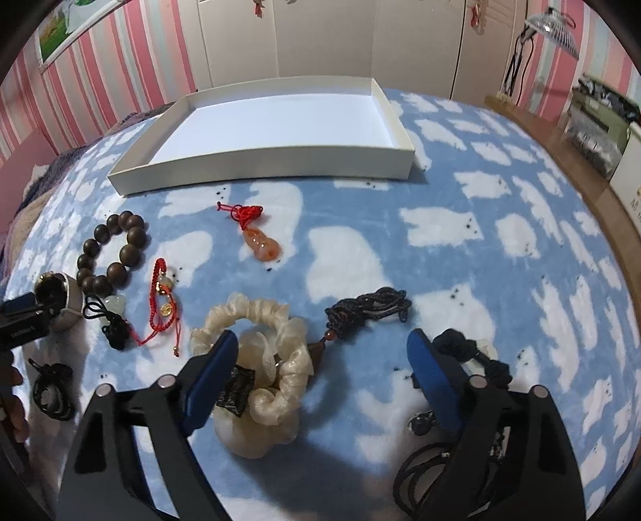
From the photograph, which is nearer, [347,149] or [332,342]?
[332,342]

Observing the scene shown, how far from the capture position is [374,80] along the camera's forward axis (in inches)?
11.87

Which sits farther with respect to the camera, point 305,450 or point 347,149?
point 347,149

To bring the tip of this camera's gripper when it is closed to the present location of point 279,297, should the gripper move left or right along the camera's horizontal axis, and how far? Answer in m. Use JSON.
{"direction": "left", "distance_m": 0.028}

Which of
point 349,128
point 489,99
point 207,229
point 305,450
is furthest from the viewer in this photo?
point 489,99

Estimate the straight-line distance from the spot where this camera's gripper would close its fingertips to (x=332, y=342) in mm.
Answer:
13

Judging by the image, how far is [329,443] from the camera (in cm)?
10.5

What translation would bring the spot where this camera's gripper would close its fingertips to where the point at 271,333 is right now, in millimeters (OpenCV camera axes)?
(-30, 5, 10)

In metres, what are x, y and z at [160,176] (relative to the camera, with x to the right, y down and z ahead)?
(-0.165, -0.089, 0.203)

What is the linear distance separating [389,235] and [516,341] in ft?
0.416

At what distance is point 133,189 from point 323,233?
228mm

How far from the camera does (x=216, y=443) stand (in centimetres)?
10.2

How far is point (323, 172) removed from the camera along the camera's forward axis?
0.693 ft

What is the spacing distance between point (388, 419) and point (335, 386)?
0.036 m

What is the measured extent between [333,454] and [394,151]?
0.221 meters

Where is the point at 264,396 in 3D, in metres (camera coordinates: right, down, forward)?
(-0.025, 0.058, 0.095)

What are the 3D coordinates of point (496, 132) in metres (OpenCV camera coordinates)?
(0.294, -0.221, 0.292)

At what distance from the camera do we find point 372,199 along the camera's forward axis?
0.200 m

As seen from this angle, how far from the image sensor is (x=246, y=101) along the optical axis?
1.100 feet

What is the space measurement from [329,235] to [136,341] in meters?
0.165

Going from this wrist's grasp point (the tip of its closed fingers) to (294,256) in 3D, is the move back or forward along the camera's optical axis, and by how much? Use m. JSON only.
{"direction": "forward", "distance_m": 0.041}

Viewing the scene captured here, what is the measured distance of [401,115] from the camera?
0.973 ft

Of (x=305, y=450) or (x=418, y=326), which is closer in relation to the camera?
(x=305, y=450)

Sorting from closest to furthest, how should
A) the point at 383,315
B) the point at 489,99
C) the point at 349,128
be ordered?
the point at 383,315 < the point at 349,128 < the point at 489,99

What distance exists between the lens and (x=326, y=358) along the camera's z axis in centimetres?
13.2

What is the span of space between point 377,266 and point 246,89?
1.221 feet

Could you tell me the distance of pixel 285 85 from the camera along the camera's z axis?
0.324m
